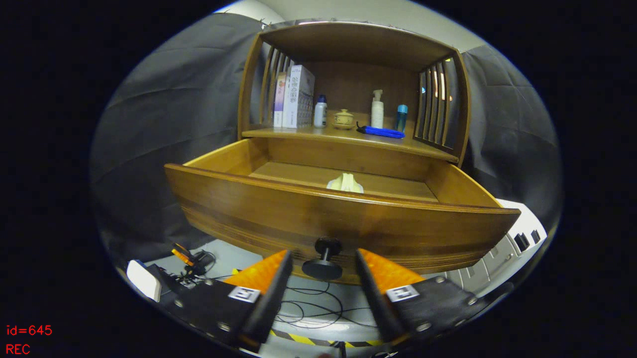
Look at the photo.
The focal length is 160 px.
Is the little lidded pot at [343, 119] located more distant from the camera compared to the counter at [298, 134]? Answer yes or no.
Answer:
Yes.
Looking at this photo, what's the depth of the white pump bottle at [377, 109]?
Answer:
19.6 inches.
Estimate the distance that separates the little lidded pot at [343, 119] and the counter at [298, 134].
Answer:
9.2 inches.
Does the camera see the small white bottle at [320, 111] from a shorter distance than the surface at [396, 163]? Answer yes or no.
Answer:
No.
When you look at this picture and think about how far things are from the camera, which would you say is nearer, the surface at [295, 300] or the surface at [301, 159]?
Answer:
The surface at [301, 159].
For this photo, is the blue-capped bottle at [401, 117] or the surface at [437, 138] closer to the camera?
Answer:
The surface at [437, 138].
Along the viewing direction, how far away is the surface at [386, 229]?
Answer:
5.2 inches.
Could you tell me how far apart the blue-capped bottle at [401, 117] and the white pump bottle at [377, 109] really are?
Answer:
3.6 inches.
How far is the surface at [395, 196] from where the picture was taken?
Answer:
13.7 inches.
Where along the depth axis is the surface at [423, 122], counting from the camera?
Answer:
19.2 inches.
